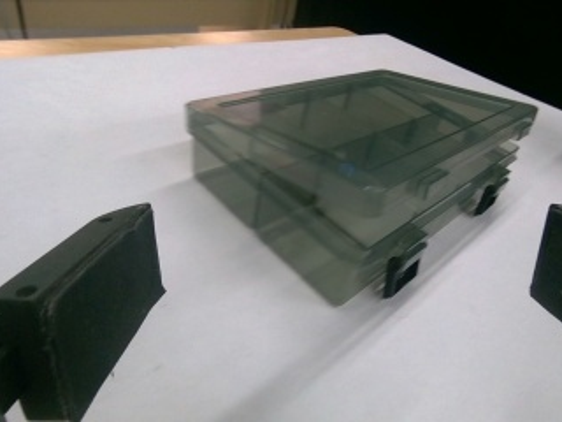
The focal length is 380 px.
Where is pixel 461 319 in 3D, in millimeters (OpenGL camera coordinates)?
(92, -55, -188)

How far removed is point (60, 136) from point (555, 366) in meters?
0.310

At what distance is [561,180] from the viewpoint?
33.2cm

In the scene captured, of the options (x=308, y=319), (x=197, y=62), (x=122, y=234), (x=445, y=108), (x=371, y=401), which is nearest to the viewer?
(x=122, y=234)

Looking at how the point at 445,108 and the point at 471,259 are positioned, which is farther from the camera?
the point at 445,108

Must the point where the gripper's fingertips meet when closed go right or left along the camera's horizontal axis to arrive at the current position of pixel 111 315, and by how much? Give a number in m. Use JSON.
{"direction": "left", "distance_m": 0.049}

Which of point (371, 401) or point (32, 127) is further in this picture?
point (32, 127)

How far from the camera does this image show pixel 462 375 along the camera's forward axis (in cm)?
16.3

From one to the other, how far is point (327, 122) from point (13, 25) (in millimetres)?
1380

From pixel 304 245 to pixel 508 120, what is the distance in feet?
0.482

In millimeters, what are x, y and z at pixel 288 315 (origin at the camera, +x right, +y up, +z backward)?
(4, -48, -174)

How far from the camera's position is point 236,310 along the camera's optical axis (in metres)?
0.172

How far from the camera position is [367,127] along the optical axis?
0.252 meters

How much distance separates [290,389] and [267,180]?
3.57 inches

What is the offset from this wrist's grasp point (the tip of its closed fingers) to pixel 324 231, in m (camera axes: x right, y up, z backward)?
(0.001, -0.002, -0.049)

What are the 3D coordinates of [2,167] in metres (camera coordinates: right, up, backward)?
(-0.154, 0.024, -0.219)

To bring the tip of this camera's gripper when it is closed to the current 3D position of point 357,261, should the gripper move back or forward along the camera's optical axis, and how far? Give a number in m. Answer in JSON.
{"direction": "forward", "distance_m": 0.043}

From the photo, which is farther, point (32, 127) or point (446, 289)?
point (32, 127)

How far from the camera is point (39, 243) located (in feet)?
0.601

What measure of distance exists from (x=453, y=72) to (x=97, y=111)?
46.9 centimetres

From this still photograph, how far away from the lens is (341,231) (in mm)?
160

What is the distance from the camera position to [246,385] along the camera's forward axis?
146mm

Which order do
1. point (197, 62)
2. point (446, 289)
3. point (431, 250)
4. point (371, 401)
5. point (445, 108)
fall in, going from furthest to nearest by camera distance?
point (197, 62), point (445, 108), point (431, 250), point (446, 289), point (371, 401)

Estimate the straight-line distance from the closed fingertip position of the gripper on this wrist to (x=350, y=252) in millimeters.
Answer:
45

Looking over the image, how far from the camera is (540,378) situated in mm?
168

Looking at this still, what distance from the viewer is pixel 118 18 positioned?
141.6 cm

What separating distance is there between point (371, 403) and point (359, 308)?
0.045 metres
